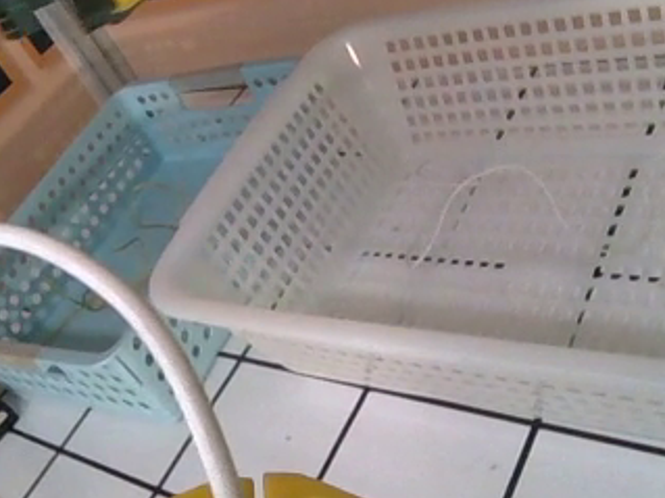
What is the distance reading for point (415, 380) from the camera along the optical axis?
42.2 centimetres

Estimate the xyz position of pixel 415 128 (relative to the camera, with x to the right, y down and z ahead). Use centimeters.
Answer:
(5.8, -8.6, 59.5)

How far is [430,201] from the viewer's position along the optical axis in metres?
0.57

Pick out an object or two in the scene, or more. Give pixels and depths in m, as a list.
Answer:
- white basket [574,188]: 0.523 m

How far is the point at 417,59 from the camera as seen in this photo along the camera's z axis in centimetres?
56.0

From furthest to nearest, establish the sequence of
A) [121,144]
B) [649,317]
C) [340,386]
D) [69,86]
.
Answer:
[69,86]
[121,144]
[340,386]
[649,317]

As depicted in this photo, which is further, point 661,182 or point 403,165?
point 403,165

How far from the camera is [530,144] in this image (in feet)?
1.83

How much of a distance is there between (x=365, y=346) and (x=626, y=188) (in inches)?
9.07

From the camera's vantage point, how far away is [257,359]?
0.53 m

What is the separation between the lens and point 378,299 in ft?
1.72

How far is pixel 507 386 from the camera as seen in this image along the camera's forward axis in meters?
0.38

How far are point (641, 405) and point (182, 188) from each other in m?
0.47

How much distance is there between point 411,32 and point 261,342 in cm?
23.4

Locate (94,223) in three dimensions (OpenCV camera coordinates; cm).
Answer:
(-20.7, -2.2, 70.0)

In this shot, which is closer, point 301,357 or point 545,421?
point 545,421

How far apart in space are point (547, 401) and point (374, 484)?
10.6 centimetres

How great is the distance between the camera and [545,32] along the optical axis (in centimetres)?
50.7
